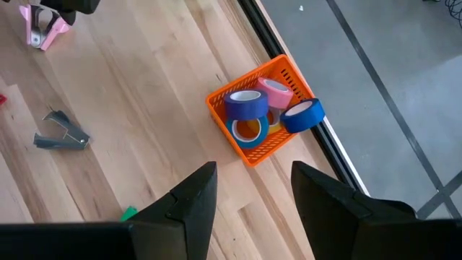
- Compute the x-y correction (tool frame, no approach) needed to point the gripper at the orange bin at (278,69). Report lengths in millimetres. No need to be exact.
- Just 58 mm right and 14 mm up.
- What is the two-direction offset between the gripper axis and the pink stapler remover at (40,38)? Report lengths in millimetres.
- You'd move 273 mm left and 61 mm up.
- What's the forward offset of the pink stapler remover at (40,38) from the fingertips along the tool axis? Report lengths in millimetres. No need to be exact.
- I'd say 239 mm.
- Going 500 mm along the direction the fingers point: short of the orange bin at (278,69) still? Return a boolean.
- False
